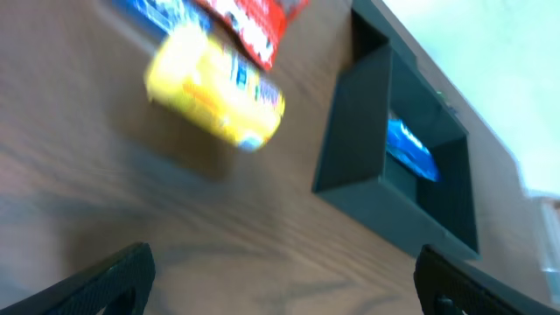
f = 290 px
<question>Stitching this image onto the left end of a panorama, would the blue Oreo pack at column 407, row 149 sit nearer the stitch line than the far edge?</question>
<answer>yes</answer>
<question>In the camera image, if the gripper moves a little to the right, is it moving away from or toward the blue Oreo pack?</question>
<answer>toward</answer>
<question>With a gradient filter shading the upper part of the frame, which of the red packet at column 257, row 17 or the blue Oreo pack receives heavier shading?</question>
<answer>the red packet</answer>
